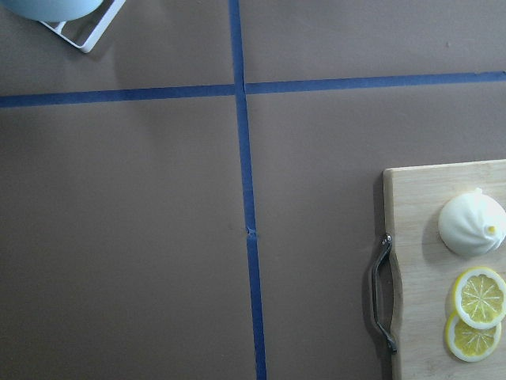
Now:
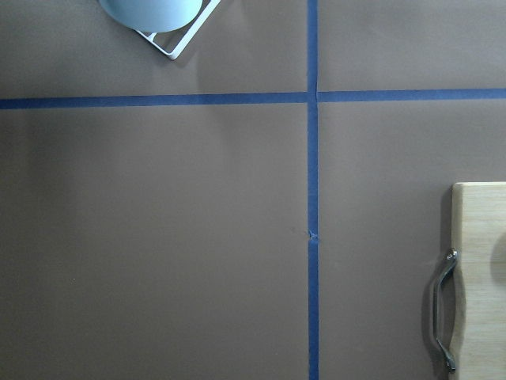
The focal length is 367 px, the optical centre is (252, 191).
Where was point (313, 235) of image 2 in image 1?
[251, 231]
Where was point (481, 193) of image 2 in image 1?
[409, 177]
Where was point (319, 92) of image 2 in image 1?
[246, 84]
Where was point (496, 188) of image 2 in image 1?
[423, 171]
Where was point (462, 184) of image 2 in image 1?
[392, 170]
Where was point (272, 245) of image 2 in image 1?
[209, 245]
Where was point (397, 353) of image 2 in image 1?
[341, 341]
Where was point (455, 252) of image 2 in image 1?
[389, 237]
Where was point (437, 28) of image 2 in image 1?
[359, 16]
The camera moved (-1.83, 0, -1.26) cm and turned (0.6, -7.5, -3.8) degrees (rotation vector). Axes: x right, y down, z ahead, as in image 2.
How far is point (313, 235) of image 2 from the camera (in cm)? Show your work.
Match in image 1: (251, 231)
Lens distortion: small
Corrected for the turn = (251, 231) rotated by (-0.6, 7.5, 3.8) degrees = (296, 237)
Shift in x = 296 - 313 = -17 px
Pixels from centre = 296 - 252 = 44 px
Depth = (focal length * move right - pixels from centre * move ahead) / shift = (367 * (-1.83) - 44 * (-1.26)) / (-17) = (-671.61 - (-55.44)) / (-17) = -616.17 / (-17) = 36.2 cm
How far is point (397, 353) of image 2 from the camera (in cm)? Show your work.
Match in image 1: (341, 341)
Lens distortion: small
Corrected for the turn = (341, 341) rotated by (-0.6, 7.5, 3.8) degrees = (383, 359)
Shift in x = 383 - 397 = -14 px
Pixels from centre = 383 - 252 = 131 px
Depth = (focal length * move right - pixels from centre * move ahead) / shift = (367 * (-1.83) - 131 * (-1.26)) / (-14) = (-671.61 - (-165.06)) / (-14) = -506.55 / (-14) = 36.2 cm
